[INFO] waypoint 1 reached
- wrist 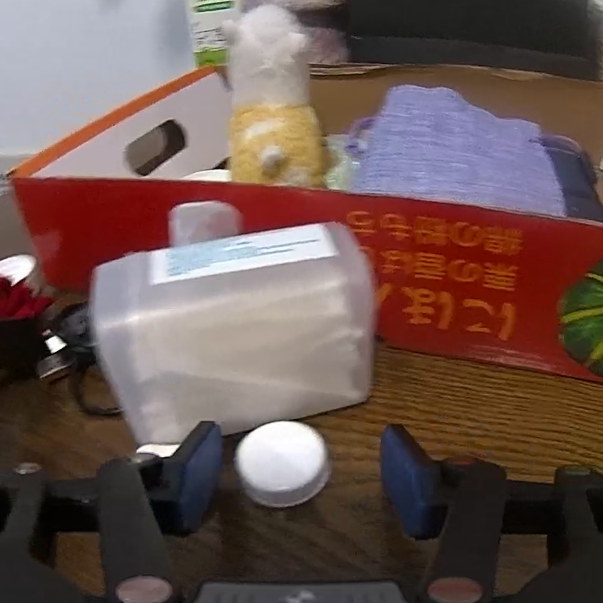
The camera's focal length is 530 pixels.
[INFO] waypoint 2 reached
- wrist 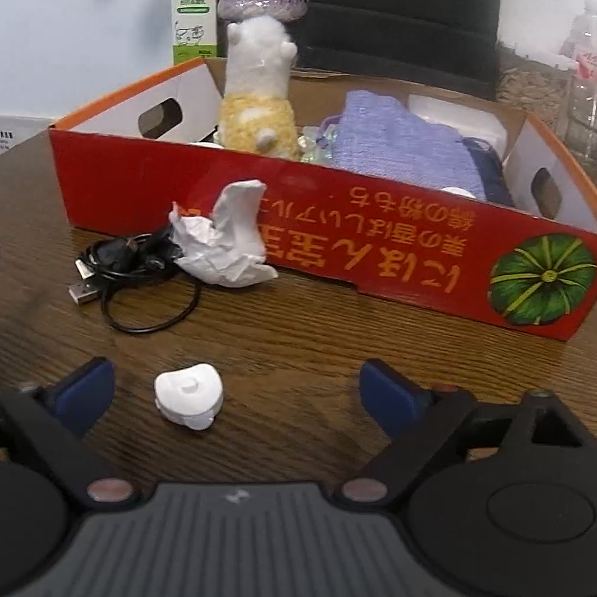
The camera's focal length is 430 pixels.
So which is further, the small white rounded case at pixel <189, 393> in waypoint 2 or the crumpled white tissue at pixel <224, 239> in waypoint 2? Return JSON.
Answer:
{"result": "crumpled white tissue"}
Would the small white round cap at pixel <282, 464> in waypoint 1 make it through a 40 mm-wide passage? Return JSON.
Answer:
{"result": true}
